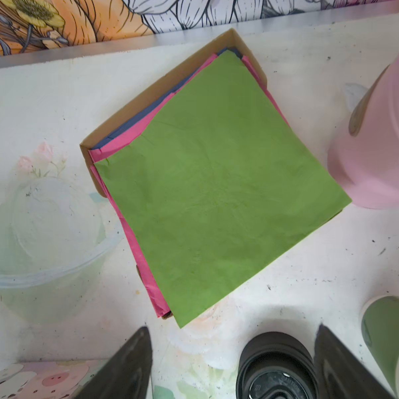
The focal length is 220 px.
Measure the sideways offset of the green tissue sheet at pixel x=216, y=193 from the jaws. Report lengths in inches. Something like 0.6 inches left.
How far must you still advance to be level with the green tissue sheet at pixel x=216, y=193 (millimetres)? 156 millimetres from the fingertips.
